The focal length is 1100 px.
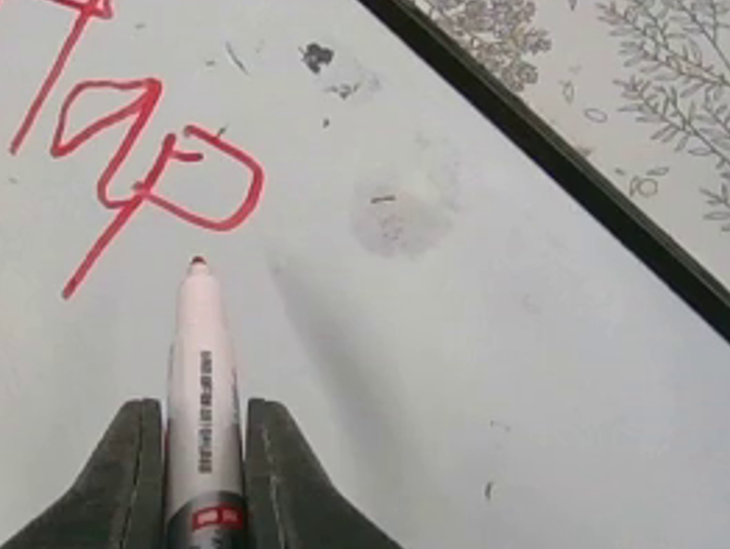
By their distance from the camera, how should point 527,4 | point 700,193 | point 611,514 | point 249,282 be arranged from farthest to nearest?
point 527,4 → point 700,193 → point 249,282 → point 611,514

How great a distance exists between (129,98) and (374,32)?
0.059 m

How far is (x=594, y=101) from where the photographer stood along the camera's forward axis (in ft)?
1.246

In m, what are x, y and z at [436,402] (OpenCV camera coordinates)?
(0.014, 0.026, 0.222)

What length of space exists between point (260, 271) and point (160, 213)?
2.7 centimetres

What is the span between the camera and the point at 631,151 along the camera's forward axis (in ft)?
1.222

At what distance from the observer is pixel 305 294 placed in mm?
229

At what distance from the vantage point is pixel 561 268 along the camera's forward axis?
207 mm

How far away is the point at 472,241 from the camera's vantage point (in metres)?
0.212

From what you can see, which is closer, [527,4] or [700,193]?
[700,193]

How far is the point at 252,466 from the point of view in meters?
0.115

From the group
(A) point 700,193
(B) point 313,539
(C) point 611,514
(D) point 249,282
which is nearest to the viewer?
(B) point 313,539

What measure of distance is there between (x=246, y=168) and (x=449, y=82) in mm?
47

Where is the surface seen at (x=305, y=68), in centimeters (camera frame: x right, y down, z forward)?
(-1.2, -4.1, 21.8)

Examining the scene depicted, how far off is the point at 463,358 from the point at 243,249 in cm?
5.2

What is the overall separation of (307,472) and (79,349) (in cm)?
15.6

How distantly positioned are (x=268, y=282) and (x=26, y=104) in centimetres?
7.2

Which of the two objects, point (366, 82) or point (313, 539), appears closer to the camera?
point (313, 539)

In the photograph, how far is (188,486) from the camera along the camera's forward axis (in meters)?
0.106

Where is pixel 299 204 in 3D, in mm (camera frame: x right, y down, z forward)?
(-14, -14, 225)

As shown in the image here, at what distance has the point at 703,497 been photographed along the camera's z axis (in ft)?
0.673

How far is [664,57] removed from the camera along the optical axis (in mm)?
384

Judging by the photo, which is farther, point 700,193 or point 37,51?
point 700,193
